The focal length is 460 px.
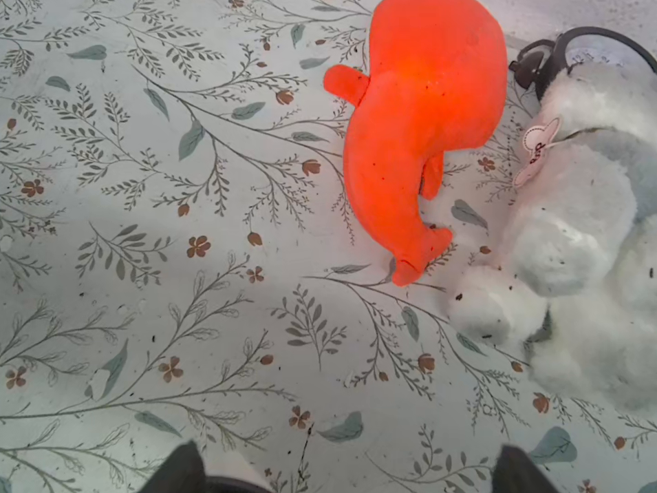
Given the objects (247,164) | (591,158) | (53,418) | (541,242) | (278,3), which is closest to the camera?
(541,242)

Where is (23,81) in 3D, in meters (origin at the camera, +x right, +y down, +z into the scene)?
(-0.251, -0.128, 0.386)

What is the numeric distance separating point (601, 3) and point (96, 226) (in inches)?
20.04

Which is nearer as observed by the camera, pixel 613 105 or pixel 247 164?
pixel 613 105

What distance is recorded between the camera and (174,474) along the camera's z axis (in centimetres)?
8.8

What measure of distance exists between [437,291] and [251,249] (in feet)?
0.455

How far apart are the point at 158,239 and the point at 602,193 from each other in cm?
28.2

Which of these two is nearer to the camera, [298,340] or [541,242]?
[541,242]

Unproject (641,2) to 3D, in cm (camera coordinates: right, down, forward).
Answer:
(31.4, -22.8, 43.3)

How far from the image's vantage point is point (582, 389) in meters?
0.299

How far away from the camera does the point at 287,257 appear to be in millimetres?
336

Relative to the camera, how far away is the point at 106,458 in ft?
0.887

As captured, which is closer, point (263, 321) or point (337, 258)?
point (263, 321)

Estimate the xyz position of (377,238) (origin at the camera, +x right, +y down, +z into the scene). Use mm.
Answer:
(35, -6, 325)

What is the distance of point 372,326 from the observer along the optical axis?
321mm

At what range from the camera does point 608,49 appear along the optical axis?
0.414 m

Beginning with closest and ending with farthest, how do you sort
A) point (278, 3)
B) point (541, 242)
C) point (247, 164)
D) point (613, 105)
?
point (541, 242) < point (613, 105) < point (247, 164) < point (278, 3)

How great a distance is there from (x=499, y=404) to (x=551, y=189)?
0.467 feet

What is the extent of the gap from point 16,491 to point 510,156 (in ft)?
1.338

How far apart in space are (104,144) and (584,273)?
34.4 cm

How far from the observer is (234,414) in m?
0.287

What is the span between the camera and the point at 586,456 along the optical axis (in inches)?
11.67

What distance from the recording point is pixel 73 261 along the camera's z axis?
0.320 m
